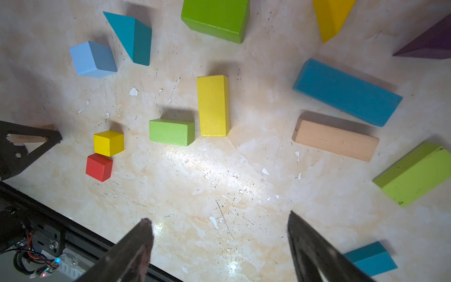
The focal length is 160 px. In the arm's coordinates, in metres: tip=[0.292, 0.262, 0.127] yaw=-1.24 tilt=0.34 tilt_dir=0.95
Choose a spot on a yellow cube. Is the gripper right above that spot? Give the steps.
Yellow cube: pixel (212, 85)
Spot straight below the gripper: (239, 161)
Gap right in the image ≈ -0.027 m
Gap up in the image ≈ 0.084 m
Image right, in the arm's axes = (cos(yaw), sin(yaw)) = (cos(-1.24), sin(-1.24)) = (0.325, -0.946)
Image up, in the arm's axes = (-sin(yaw), cos(yaw)) = (0.946, 0.325)
Move = gap right × image right + gap up × image up = -0.027 × (0.325, -0.946) + 0.084 × (0.946, 0.325) = (0.071, 0.053) m
Goal = tip + move = (0.292, 0.262) + (0.071, 0.053) = (0.363, 0.315) m
Distance to move = √(0.071² + 0.053²) = 0.089 m
Lined up (within 0.02 m)? 0.089 ≥ 0.02, so no
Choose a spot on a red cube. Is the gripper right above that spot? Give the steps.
Red cube: pixel (99, 165)
Spot straight below the gripper: (239, 161)
Gap right in the image ≈ -0.204 m
Gap up in the image ≈ -0.016 m
Image right, in the arm's axes = (cos(yaw), sin(yaw)) = (cos(-1.24), sin(-1.24)) = (0.325, -0.946)
Image up, in the arm's axes = (-sin(yaw), cos(yaw)) = (0.946, 0.325)
Move = gap right × image right + gap up × image up = -0.204 × (0.325, -0.946) + (-0.016) × (0.946, 0.325) = (-0.081, 0.188) m
Goal = tip + move = (0.292, 0.262) + (-0.081, 0.188) = (0.211, 0.450) m
Distance to move = √((-0.081)² + 0.188²) = 0.205 m
Lined up (within 0.02 m)? 0.205 ≥ 0.02, so no
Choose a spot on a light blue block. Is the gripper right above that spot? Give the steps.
Light blue block: pixel (93, 59)
Spot straight below the gripper: (239, 161)
Gap right in the image ≈ -0.168 m
Gap up in the image ≈ 0.114 m
Image right, in the arm's axes = (cos(yaw), sin(yaw)) = (cos(-1.24), sin(-1.24)) = (0.325, -0.946)
Image up, in the arm's axes = (-sin(yaw), cos(yaw)) = (0.946, 0.325)
Move = gap right × image right + gap up × image up = -0.168 × (0.325, -0.946) + 0.114 × (0.946, 0.325) = (0.053, 0.196) m
Goal = tip + move = (0.292, 0.262) + (0.053, 0.196) = (0.345, 0.458) m
Distance to move = √(0.053² + 0.196²) = 0.203 m
Lined up (within 0.02 m)? 0.203 ≥ 0.02, so no
